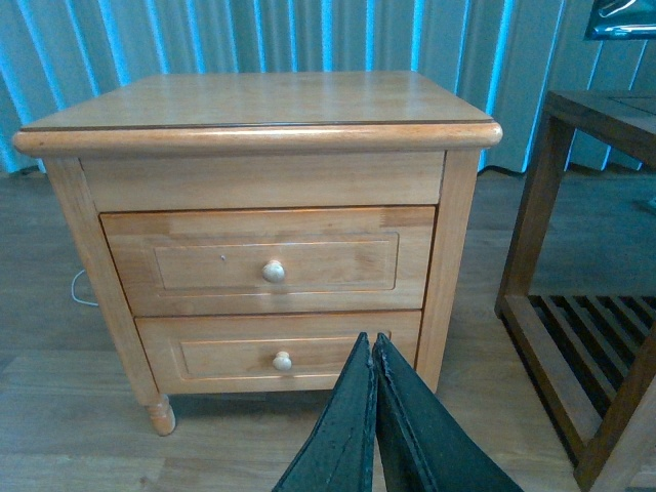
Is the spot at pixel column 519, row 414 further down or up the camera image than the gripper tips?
down
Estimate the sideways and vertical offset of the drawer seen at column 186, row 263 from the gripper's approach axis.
left by 17 centimetres; down by 18 centimetres
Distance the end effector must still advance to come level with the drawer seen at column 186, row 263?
33 centimetres
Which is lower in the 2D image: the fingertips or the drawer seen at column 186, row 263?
the fingertips
